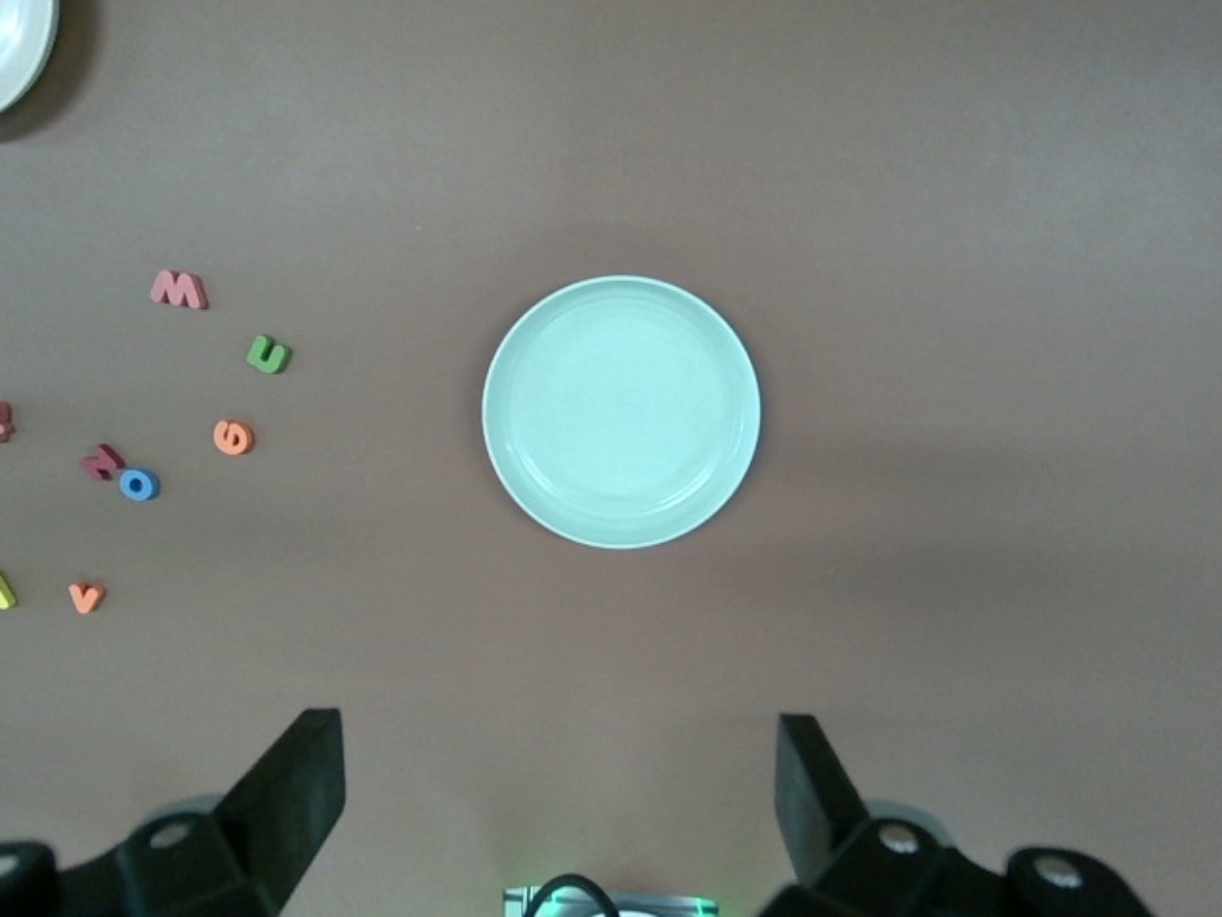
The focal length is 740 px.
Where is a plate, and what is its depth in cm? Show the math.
Position in the image: (621, 390)
Edges: (484, 411), (758, 411)
Size in the image = 758 - 484 = 274 px
Real size ≈ 19.7 cm
Distance = focal length · real size / size in the image = 740 · 19.7 / 274 = 53.2 cm
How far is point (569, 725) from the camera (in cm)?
62.3
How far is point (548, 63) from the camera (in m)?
0.491
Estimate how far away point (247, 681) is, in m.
0.620
